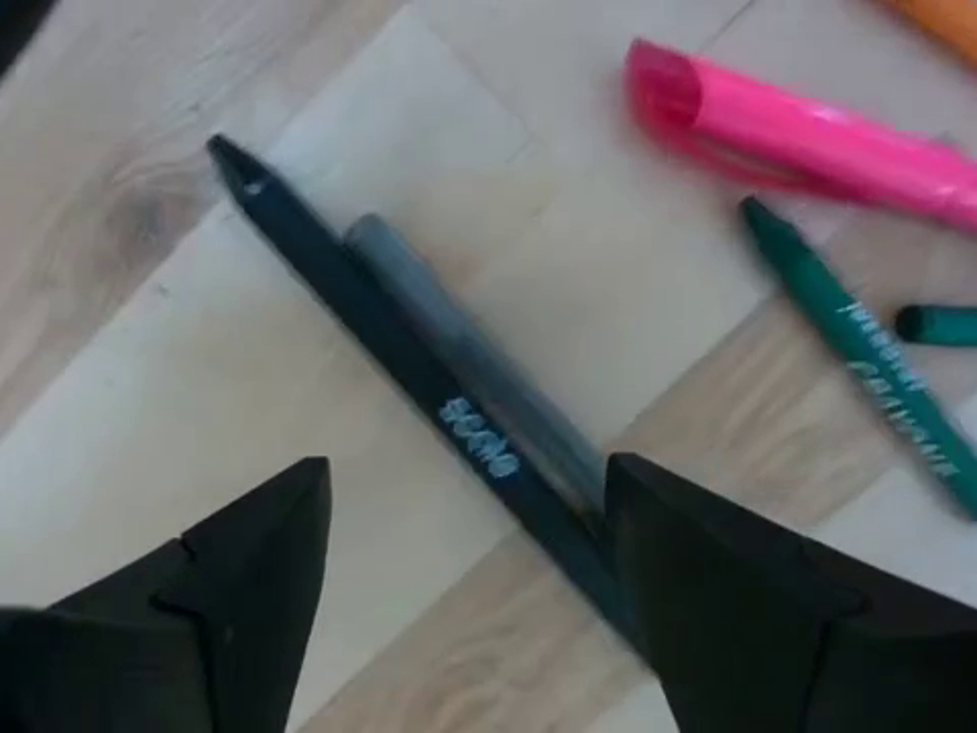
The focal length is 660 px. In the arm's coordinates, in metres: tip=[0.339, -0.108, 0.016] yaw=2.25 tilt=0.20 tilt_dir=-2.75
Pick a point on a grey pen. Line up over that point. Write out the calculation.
Grey pen: pixel (544, 434)
Going straight down, the gripper lands at: (459, 457)
Gap right in the picture ≈ 0.018 m
Gap up in the picture ≈ 0.003 m
Picture right, in the arm's axes = (cos(yaw), sin(yaw)) = (cos(2.25), sin(2.25)) = (-0.628, 0.778)
Picture up, in the arm's axes = (-sin(yaw), cos(yaw)) = (-0.778, -0.628)
Move = gap right × picture right + gap up × picture up = 0.018 × (-0.628, 0.778) + 0.003 × (-0.778, -0.628) = (-0.014, 0.012) m
New position = tip + move = (0.339, -0.108) + (-0.014, 0.012) = (0.325, -0.096) m
Distance to move = √((-0.014)² + 0.012²) = 0.018 m
Lined up before moving (within 0.02 m)? 0.018 < 0.02, so yes
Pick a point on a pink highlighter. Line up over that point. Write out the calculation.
Pink highlighter: pixel (857, 161)
Going straight down, the gripper lands at: (459, 457)
Gap right in the picture ≈ 0.070 m
Gap up in the picture ≈ 0.054 m
Picture right, in the arm's axes = (cos(yaw), sin(yaw)) = (cos(2.25), sin(2.25)) = (-0.628, 0.778)
Picture up, in the arm's axes = (-sin(yaw), cos(yaw)) = (-0.778, -0.628)
Move = gap right × picture right + gap up × picture up = 0.070 × (-0.628, 0.778) + 0.054 × (-0.778, -0.628) = (-0.086, 0.021) m
New position = tip + move = (0.339, -0.108) + (-0.086, 0.021) = (0.253, -0.087) m
Distance to move = √((-0.086)² + 0.021²) = 0.089 m
Lined up before moving (within 0.02 m)? 0.089 ≥ 0.02, so no
